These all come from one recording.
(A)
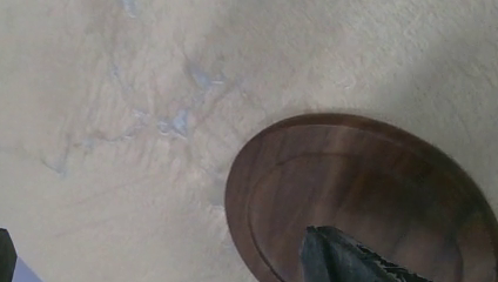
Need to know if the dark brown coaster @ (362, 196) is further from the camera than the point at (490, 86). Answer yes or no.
Yes
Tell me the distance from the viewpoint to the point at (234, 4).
Approx. 6.0 in
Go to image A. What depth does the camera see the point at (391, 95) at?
Approx. 5.7 in
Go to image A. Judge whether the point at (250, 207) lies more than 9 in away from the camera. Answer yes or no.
No
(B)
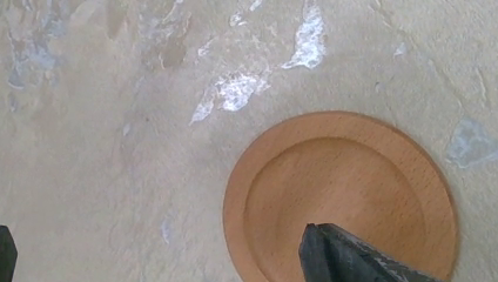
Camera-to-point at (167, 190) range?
Approx. 9.3 in
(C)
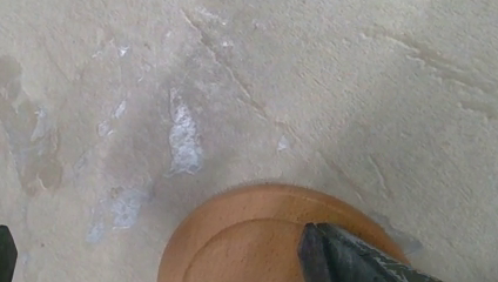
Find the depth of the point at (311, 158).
Approx. 6.3 in
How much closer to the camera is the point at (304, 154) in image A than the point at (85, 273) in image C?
1.4 in
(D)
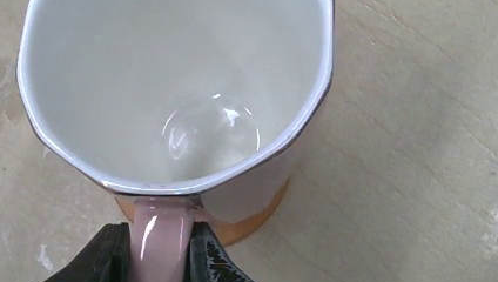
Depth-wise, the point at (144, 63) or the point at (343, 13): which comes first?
The point at (144, 63)
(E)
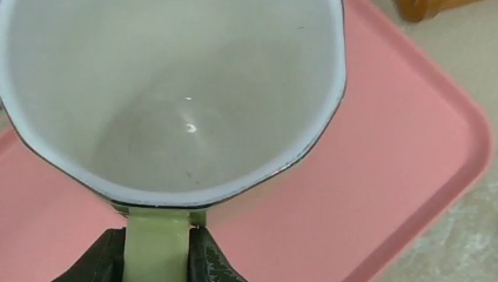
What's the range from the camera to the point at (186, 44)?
Approx. 6.1 in
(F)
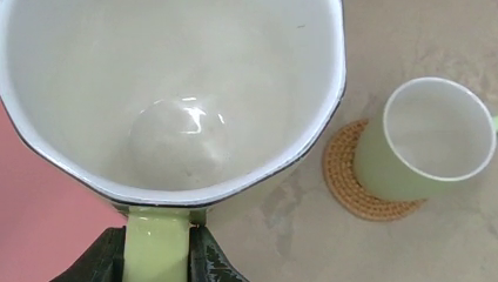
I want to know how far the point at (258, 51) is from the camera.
Approx. 5.9 in
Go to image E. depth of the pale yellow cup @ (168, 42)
Approx. 6.0 in
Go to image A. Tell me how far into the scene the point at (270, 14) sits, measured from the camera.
Approx. 5.9 in
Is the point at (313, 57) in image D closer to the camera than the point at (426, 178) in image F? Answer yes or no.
Yes
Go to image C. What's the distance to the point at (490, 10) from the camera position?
Approx. 5.4 in
